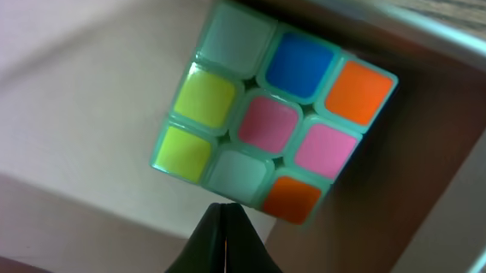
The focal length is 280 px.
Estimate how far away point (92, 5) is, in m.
0.131
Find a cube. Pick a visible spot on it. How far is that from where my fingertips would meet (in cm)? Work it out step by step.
Where the fingertips would meet: pixel (220, 219), depth ≈ 9.5 cm
Cube: pixel (298, 66), depth ≈ 7.7 cm
Ahead = object depth − fingertip depth = 7.7 − 9.5 = -1.8 cm
Right of the fingertips ≈ 2.2 cm
Down from the fingertips ≈ -4.9 cm
Distance = √(ahead² + right² + down²) = √((-1.8)² + 2.2² + (-4.9)²) = 5.7 cm
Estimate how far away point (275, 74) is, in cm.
7.8
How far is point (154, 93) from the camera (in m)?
0.142
